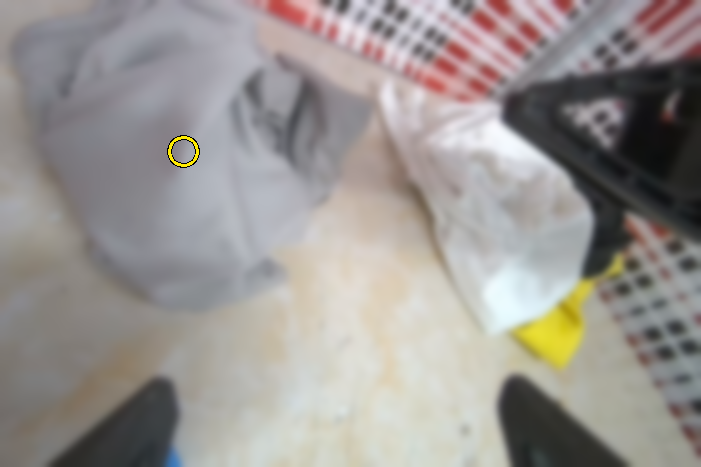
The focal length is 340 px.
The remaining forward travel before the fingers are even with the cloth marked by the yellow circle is 9.7 centimeters.
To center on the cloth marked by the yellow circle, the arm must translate left.
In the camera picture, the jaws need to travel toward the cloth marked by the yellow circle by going up.
